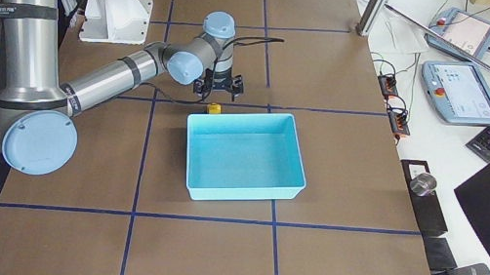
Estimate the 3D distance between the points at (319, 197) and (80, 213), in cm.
69.1
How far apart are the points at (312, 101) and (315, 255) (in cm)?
51.7
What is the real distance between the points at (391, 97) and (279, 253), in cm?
79.7
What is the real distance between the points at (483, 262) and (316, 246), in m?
0.51
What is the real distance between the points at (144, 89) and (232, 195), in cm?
50.3
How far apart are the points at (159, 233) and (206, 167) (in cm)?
23.7
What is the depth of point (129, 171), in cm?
110.1
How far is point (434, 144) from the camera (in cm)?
127.2
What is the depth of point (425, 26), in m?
1.59
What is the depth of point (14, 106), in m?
0.59
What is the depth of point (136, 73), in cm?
87.5
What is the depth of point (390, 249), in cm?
96.7
